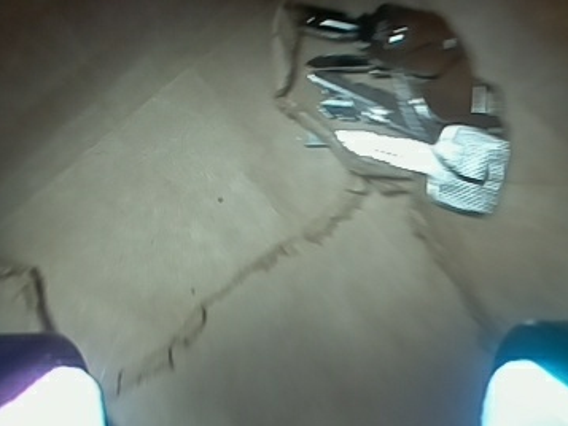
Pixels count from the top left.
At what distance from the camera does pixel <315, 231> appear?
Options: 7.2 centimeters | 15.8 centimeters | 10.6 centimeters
15.8 centimeters
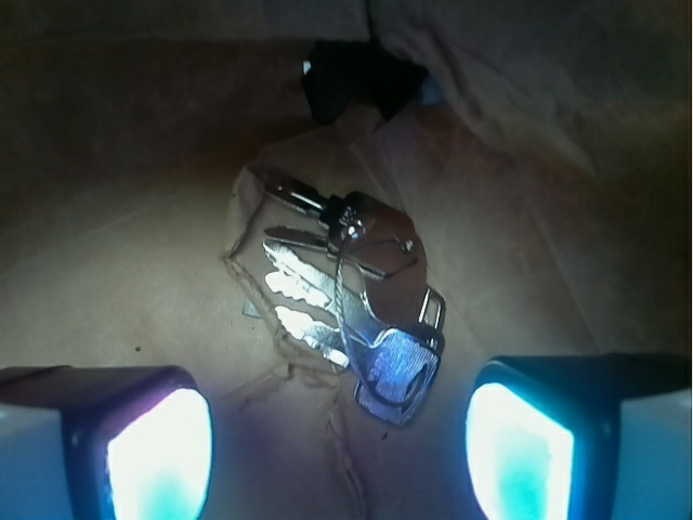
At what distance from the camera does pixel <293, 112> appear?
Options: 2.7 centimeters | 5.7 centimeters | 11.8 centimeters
11.8 centimeters
